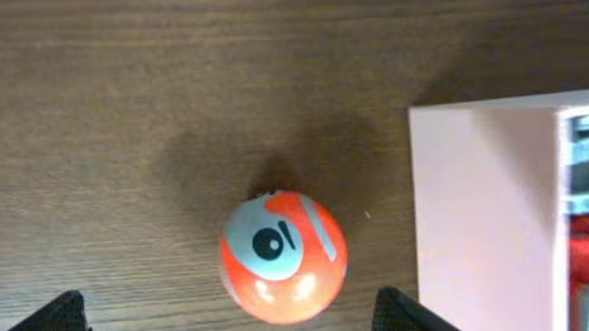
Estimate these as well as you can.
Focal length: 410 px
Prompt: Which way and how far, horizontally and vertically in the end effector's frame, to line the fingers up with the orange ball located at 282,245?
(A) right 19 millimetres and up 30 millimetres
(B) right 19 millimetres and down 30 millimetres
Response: (B)

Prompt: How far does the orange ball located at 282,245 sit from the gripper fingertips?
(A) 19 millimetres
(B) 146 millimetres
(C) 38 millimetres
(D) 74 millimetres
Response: (D)

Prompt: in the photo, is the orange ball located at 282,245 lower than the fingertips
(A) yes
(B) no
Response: (B)

